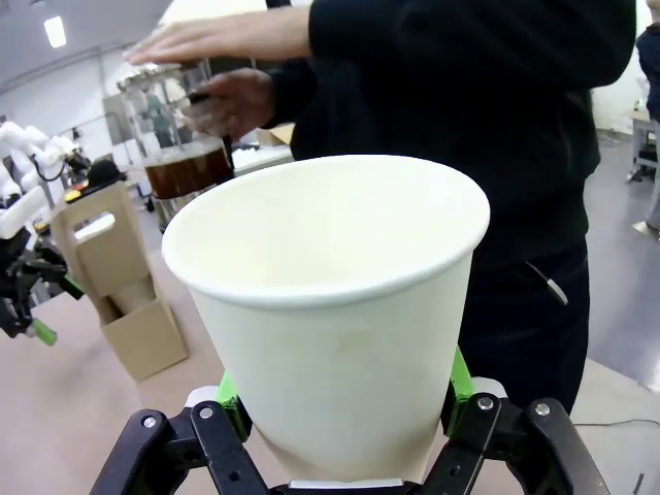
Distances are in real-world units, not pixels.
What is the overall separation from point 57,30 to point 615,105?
24.524 ft

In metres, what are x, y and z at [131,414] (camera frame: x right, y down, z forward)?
(-0.231, 0.184, 0.369)

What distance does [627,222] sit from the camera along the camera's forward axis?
7.222 feet

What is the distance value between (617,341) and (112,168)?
2.69 meters

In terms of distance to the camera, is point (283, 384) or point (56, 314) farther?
point (56, 314)

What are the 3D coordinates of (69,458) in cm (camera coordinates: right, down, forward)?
(-29.4, 22.8, 30.6)

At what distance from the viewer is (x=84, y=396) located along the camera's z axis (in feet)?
1.31

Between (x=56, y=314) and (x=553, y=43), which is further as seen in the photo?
(x=56, y=314)

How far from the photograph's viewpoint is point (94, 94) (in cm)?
473.5

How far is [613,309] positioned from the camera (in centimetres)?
149.8

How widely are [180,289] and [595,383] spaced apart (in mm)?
1466

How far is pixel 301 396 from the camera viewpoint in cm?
7.8

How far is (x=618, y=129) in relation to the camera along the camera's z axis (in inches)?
175.82

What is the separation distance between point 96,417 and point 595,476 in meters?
0.48

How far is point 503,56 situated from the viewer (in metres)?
0.21

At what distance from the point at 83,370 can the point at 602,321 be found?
1.96 metres

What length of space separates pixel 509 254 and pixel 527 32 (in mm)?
184

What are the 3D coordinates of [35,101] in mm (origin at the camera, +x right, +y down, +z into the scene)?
(-4527, -2374, 4139)

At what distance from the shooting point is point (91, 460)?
0.30 m

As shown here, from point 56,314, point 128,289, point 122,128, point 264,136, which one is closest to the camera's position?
point 128,289

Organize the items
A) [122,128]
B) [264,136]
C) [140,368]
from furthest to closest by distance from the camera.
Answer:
[122,128], [264,136], [140,368]

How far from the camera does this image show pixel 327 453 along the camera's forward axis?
0.302 feet

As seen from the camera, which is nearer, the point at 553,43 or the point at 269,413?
the point at 269,413
